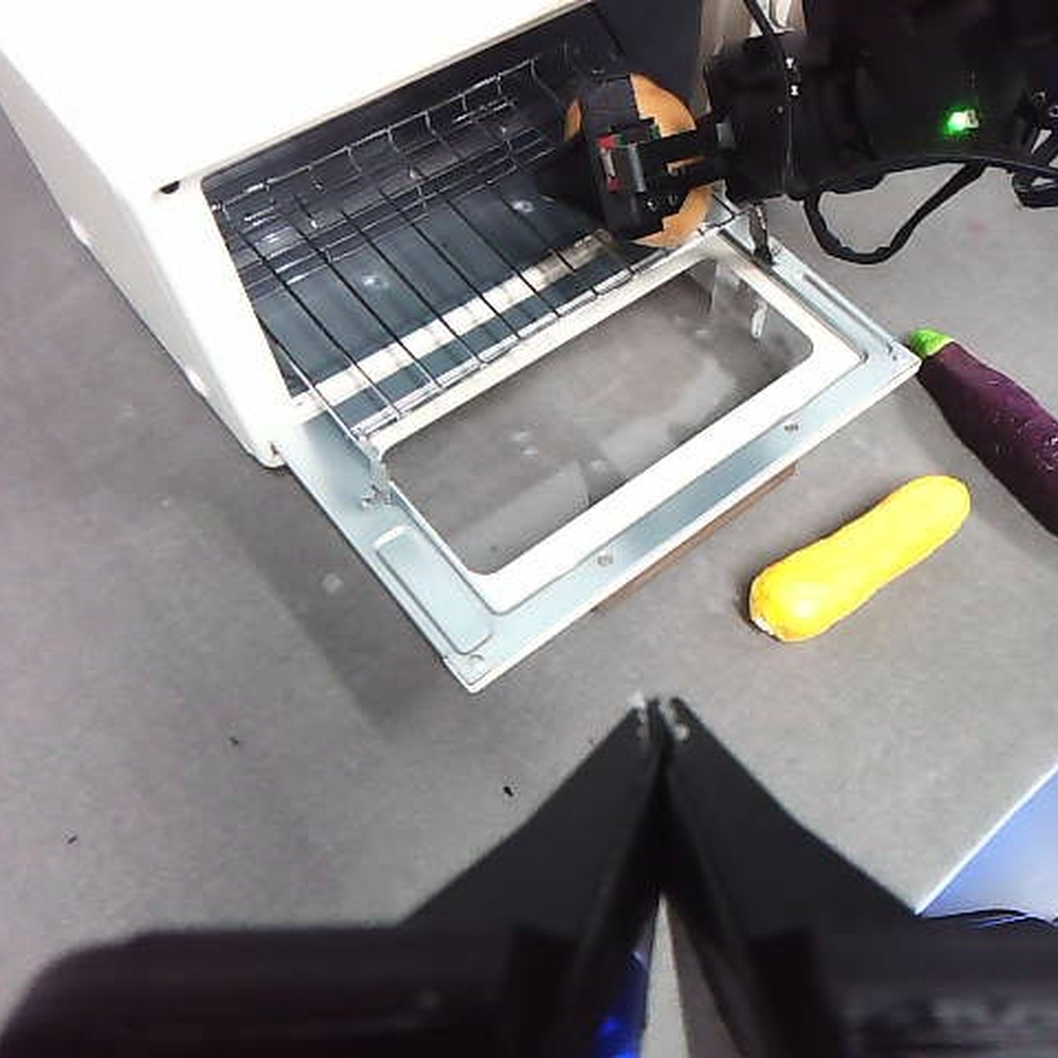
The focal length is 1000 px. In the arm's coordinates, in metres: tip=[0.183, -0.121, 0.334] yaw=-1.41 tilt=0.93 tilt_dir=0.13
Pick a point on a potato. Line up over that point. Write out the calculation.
Potato: pixel (662, 113)
Where the gripper would land: (636, 1048)
Gap right in the picture ≈ 0.007 m
Gap up in the picture ≈ 0.388 m
Picture right, in the arm's axes = (cos(yaw), sin(yaw)) = (cos(-1.41), sin(-1.41)) = (0.160, -0.987)
Picture up, in the arm's axes = (-sin(yaw), cos(yaw)) = (0.987, 0.160)
Move = gap right * picture right + gap up * picture up = 0.007 * (0.160, -0.987) + 0.388 * (0.987, 0.160) = (0.384, 0.055) m
Target = tip + move = (0.183, -0.121) + (0.384, 0.055) = (0.567, -0.066) m
Length of the move = sqrt(0.384^2 + 0.055^2) = 0.388 m
Lined up to begin with (within 0.02 m)? 0.388 >= 0.02, so no
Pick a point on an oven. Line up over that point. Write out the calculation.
Oven: pixel (117, 155)
Where the gripper would land: (636, 1048)
Gap right in the picture ≈ -0.180 m
Gap up in the picture ≈ 0.251 m
Picture right, in the arm's axes = (cos(yaw), sin(yaw)) = (cos(-1.41), sin(-1.41)) = (0.160, -0.987)
Picture up, in the arm's axes = (-sin(yaw), cos(yaw)) = (0.987, 0.160)
Move = gap right * picture right + gap up * picture up = -0.180 * (0.160, -0.987) + 0.251 * (0.987, 0.160) = (0.219, 0.218) m
Target = tip + move = (0.183, -0.121) + (0.219, 0.218) = (0.402, 0.097) m
Length of the move = sqrt(0.219^2 + 0.218^2) = 0.309 m
Lined up to begin with (within 0.02 m)? 0.309 >= 0.02, so no
